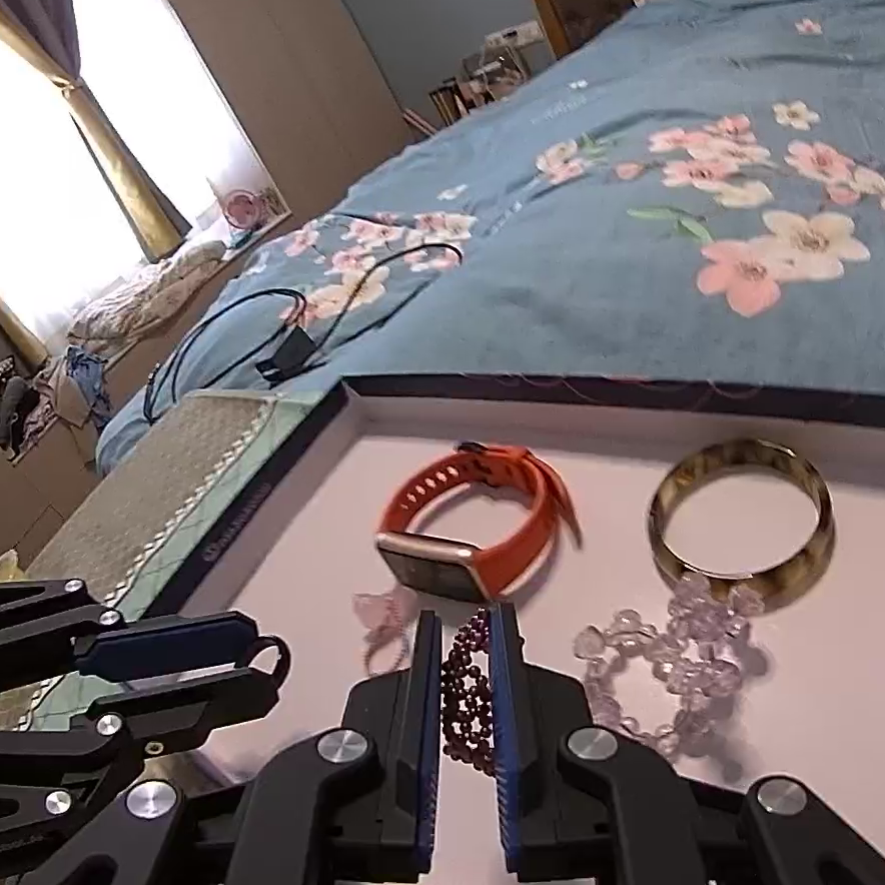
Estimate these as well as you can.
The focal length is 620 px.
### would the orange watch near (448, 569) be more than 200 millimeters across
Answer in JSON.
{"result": false}

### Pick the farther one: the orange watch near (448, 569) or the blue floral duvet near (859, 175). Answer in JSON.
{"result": "blue floral duvet"}

